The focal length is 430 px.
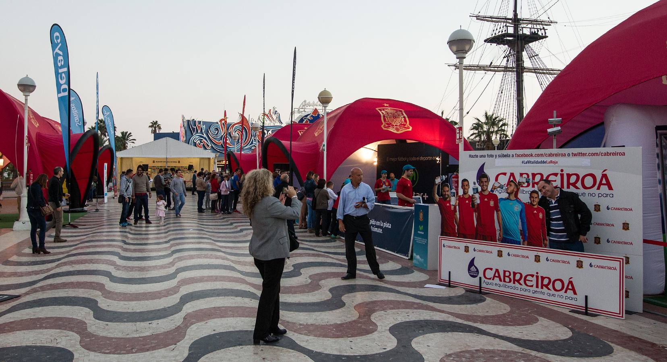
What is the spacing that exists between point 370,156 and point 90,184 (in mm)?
10803

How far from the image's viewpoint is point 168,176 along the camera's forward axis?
19.1 meters

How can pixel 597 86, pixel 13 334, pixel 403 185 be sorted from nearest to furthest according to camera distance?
pixel 13 334 < pixel 597 86 < pixel 403 185

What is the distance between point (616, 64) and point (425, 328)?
5.28 m

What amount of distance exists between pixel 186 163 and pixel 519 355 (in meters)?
32.2

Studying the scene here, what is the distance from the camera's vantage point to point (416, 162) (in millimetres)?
16484

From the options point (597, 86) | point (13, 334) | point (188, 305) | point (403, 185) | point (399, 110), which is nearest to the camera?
point (13, 334)

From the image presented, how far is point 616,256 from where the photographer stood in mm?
4801

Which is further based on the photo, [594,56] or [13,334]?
[594,56]

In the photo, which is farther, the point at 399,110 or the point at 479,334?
the point at 399,110

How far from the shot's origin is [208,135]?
37.8m

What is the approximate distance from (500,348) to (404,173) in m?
6.19

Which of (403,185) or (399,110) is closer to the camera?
(403,185)

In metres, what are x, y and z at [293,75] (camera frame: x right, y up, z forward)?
(-1.22, 3.21, 13.02)

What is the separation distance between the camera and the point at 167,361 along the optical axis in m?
3.49

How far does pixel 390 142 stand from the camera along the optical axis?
17.9 m

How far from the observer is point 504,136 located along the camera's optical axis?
56.2 metres

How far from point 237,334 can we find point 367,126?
1263cm

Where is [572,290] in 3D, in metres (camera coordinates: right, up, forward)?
(2.85, -1.31, 5.11)

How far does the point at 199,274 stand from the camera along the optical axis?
646cm

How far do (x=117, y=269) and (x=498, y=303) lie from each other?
578 cm

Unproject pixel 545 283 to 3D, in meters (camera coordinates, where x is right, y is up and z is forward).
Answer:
(2.65, -1.28, 5.32)

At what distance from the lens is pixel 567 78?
771 cm
